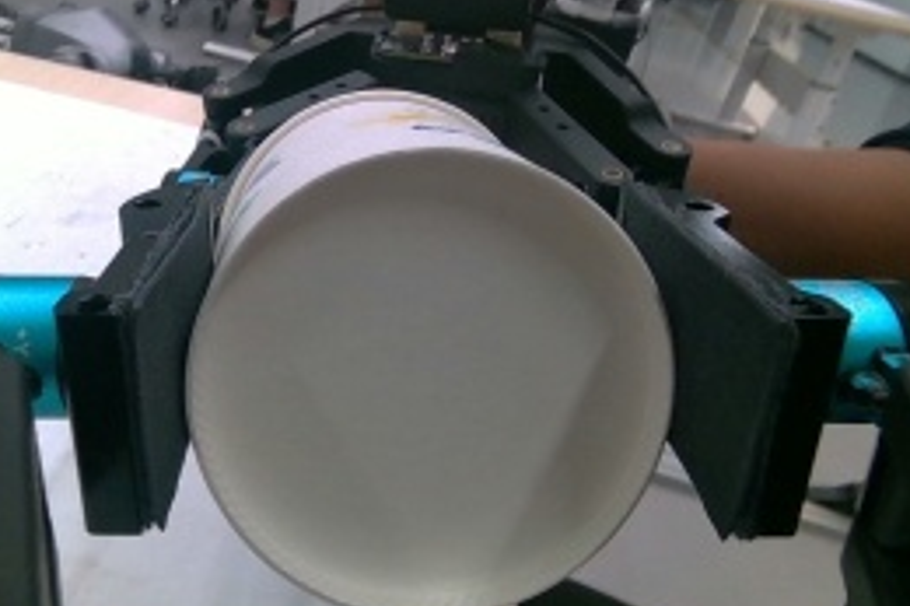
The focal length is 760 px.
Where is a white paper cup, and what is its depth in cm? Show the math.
Position in the image: (432, 362)
Edge pixels: (203, 307), (665, 422)
Span in pixels = sqrt((665 - 203)^2 + (422 - 307)^2) = 476 px
Real span ≈ 5.3 cm
Distance = focal length * real span / span in pixels = 760 * 5.3 / 476 = 8.5 cm
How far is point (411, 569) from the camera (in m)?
0.085
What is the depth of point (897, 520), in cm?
6.8
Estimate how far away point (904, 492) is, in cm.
6.5
